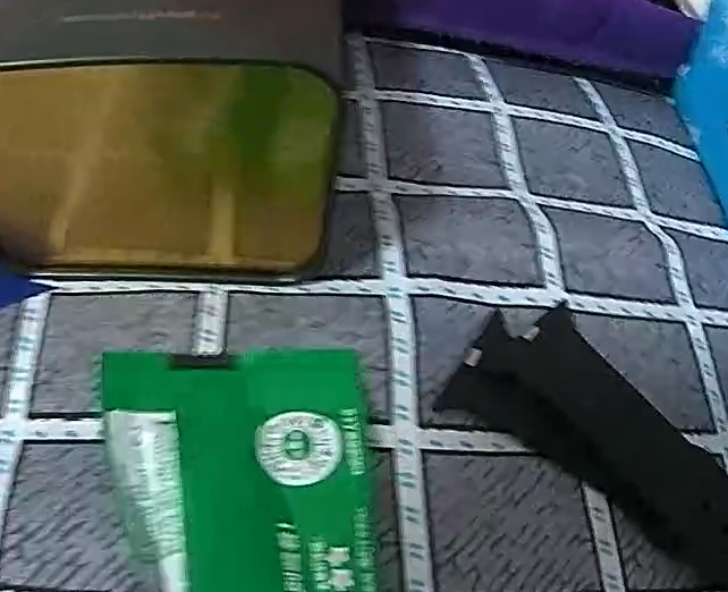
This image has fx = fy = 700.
Q: Guess how far the spot at pixel (331, 414) is from the lens.
A: ~13.5 centimeters
Q: The dark tin at (158, 76) — depth?
A: ~11.7 centimeters
Q: Out of the spot at pixel (135, 510) and the black strap at (666, 518), which one is the farther away?
A: The black strap at (666, 518)
Q: Depth of the spot at pixel (142, 557) from the viewer?
A: ~11.4 centimeters
